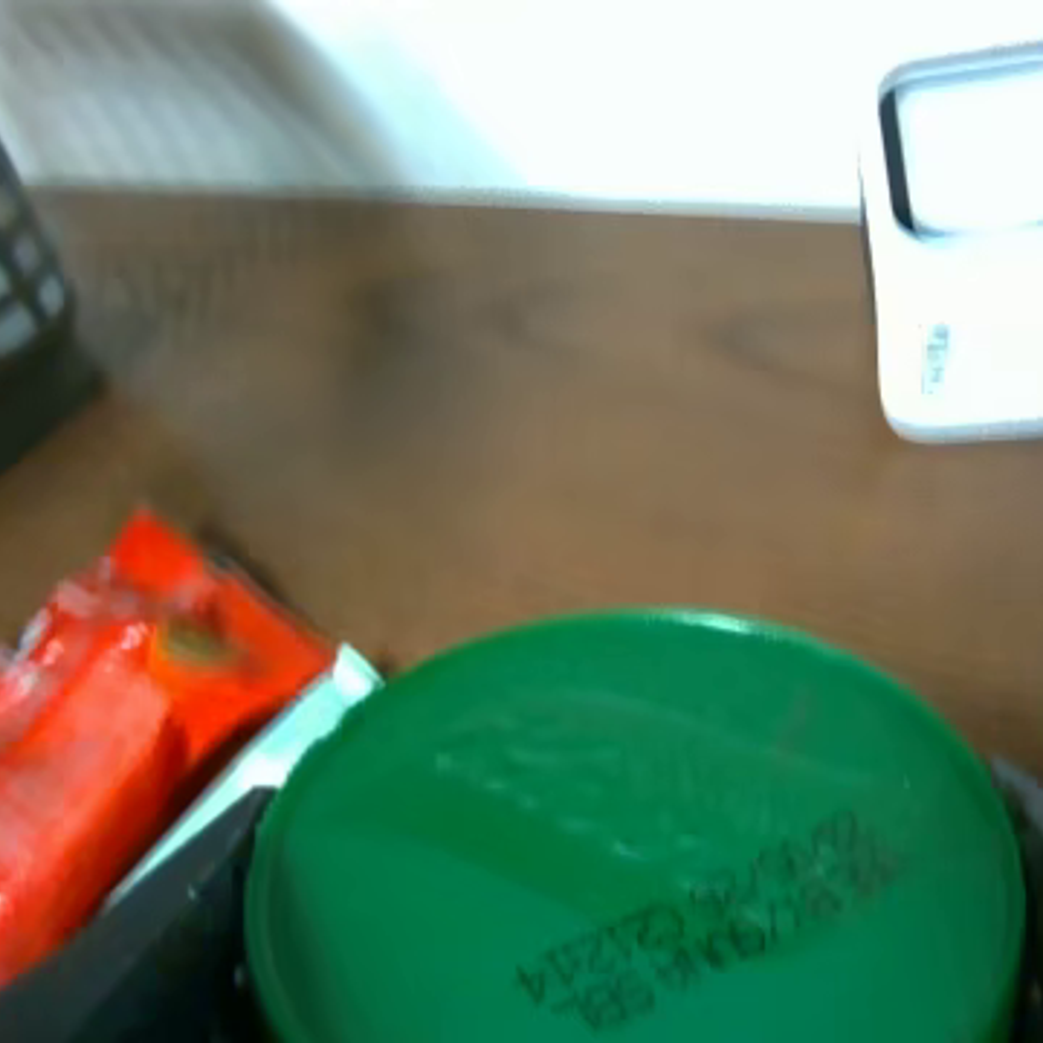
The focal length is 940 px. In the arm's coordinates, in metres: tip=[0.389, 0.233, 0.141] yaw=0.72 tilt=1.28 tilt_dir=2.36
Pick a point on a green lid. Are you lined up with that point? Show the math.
Green lid: at (641, 830)
Where the gripper would land if lowered straight down: (608, 862)
Gap right in the image: about 0.007 m
Gap up in the image: about -0.006 m (as if seen from straight overhead; perspective puts the point's pixel above the landing spot)
Image right, in the arm's axes = (cos(yaw), sin(yaw)) = (cos(0.72), sin(0.72)) = (0.752, 0.659)
Image up, in the arm's axes = (-sin(yaw), cos(yaw)) = (-0.659, 0.752)
Move = gap right * image right + gap up * image up = 0.007 * (0.752, 0.659) + (-0.006) * (-0.659, 0.752) = (0.009, 0.000) m
Target = tip + move = (0.389, 0.233) + (0.009, 0.000) = (0.398, 0.233) m
Distance to move = sqrt(0.009^2 + 0.000^2) = 0.009 m
Lined up (within 0.02 m)? 0.009 < 0.02, so yes
